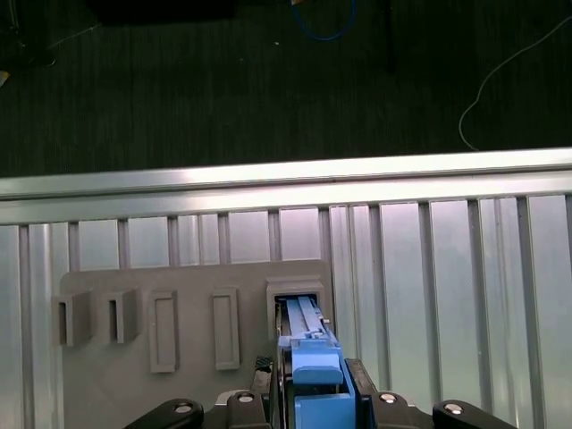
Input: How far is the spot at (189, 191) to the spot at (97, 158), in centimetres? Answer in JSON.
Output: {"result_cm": 98.0}
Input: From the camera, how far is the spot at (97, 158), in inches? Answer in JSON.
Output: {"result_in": 43.2}
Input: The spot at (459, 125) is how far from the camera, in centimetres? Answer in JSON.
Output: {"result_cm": 113.2}
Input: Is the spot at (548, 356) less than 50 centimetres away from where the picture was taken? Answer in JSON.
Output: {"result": true}
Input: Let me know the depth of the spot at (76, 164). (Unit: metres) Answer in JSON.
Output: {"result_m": 1.096}
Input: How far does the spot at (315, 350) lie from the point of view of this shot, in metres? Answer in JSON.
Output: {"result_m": 0.132}
